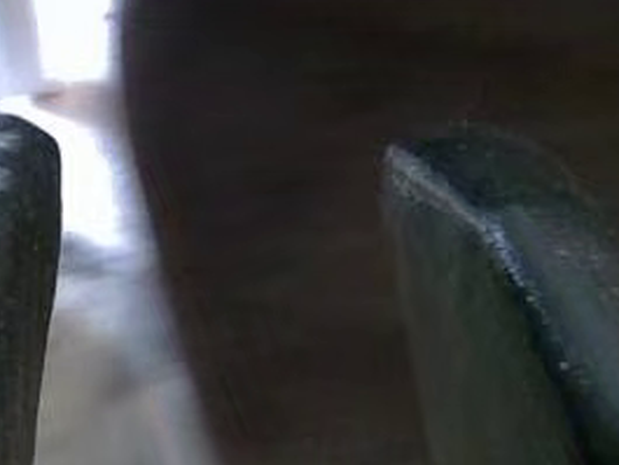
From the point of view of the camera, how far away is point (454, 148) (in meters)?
0.091

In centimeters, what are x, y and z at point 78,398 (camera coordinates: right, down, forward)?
(-17.7, 12.6, 72.3)

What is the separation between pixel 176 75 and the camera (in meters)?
0.224

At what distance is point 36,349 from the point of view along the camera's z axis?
80mm

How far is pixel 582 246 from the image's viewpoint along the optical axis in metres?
0.073

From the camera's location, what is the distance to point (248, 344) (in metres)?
0.305

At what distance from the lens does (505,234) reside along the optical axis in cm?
7.5

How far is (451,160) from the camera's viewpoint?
0.089 m

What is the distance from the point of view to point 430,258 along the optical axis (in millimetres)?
89

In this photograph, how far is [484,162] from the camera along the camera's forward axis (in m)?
0.086
